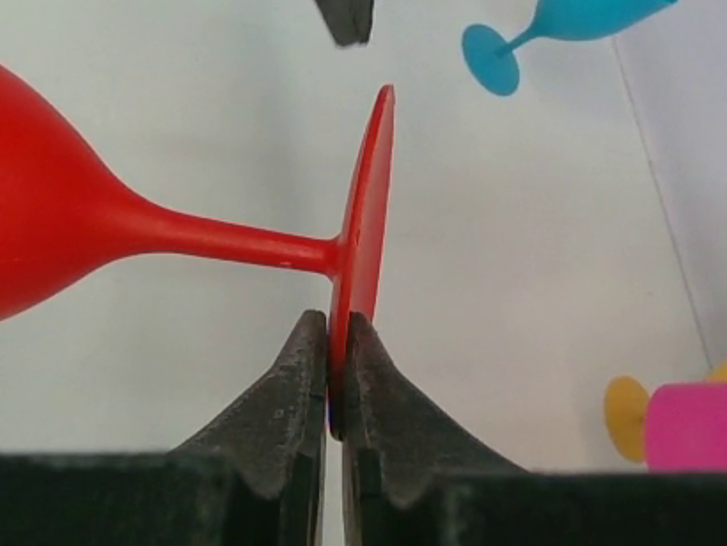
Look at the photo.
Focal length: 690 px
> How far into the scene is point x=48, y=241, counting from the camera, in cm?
14.1
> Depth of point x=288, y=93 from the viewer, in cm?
49.0
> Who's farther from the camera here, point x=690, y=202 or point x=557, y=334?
point x=690, y=202
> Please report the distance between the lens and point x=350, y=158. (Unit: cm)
50.8
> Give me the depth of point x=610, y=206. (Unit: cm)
70.6
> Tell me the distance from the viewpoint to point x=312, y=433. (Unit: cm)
8.8
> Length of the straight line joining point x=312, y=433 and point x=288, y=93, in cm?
43.1
